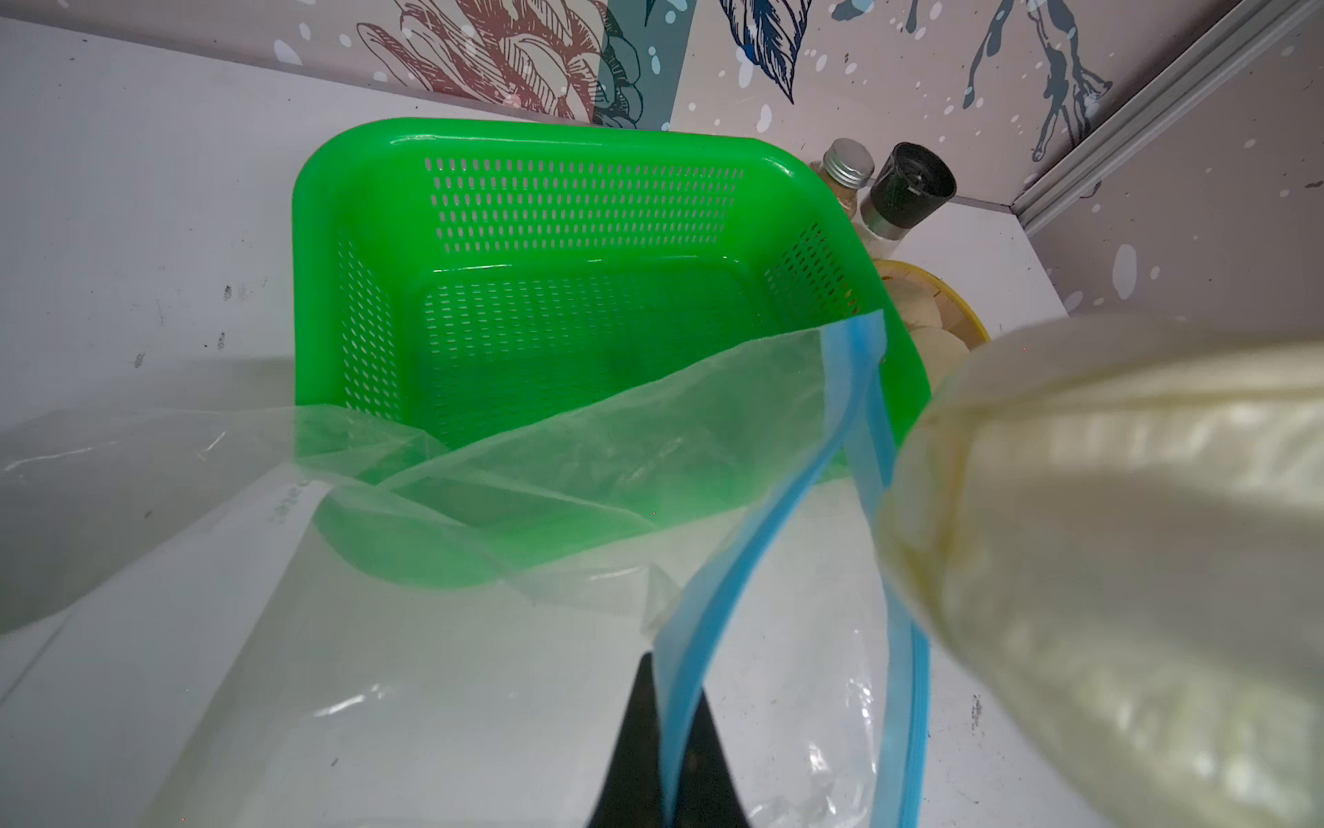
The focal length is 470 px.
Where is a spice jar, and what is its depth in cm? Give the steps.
Position in the image: (843, 170)
Opposite edges: (830, 188), (871, 158)
Size in the image = sqrt((871 - 830)**2 + (188 - 158)**2) = 51 px
Physical size ~ 4.2 cm
Distance = focal length * physical size / size in the image = 470 * 4.2 / 51 = 38.7 cm
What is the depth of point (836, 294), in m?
0.38
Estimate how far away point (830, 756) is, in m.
0.30
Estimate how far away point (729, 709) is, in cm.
29.8
